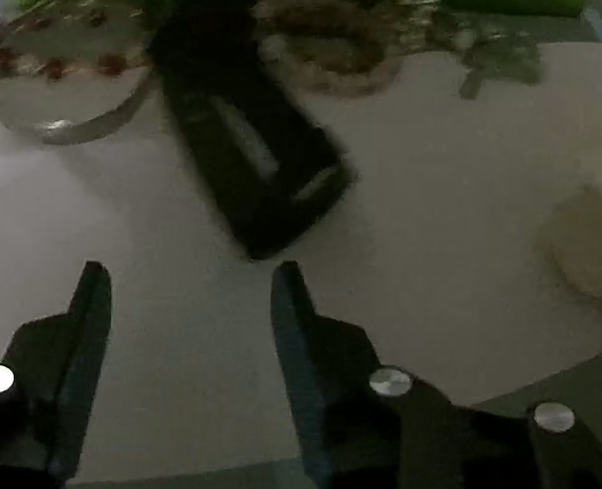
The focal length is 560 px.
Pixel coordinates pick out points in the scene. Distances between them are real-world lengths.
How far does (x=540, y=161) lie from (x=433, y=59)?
0.194ft

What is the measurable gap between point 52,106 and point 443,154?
132 millimetres

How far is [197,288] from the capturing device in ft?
0.479

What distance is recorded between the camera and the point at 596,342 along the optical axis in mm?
162

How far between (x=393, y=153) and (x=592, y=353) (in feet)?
0.311

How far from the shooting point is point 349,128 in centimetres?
18.4

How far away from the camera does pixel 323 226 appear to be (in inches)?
6.42

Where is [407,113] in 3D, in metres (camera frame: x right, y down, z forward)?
(0.039, -0.045, 0.193)

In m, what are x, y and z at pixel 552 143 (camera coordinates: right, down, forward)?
(0.100, -0.034, 0.202)

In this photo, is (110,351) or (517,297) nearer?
(110,351)

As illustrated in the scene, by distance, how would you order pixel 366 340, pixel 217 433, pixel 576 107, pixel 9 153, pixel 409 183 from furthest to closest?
pixel 576 107 → pixel 409 183 → pixel 9 153 → pixel 217 433 → pixel 366 340

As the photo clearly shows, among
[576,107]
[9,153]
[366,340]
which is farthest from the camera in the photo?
[576,107]

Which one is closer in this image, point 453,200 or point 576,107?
point 453,200

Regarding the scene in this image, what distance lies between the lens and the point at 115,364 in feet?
0.430

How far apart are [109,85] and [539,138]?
0.161 m

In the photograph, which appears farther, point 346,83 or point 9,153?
point 346,83

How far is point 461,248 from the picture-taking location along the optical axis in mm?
169

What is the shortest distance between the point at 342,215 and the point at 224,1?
84 millimetres

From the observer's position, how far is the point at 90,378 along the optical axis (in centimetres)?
9.1

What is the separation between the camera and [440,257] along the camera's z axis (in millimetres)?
166

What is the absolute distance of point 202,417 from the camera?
13.0cm

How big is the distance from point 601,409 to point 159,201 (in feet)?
0.494

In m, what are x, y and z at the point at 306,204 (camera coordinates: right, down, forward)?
(0.002, -0.010, 0.145)
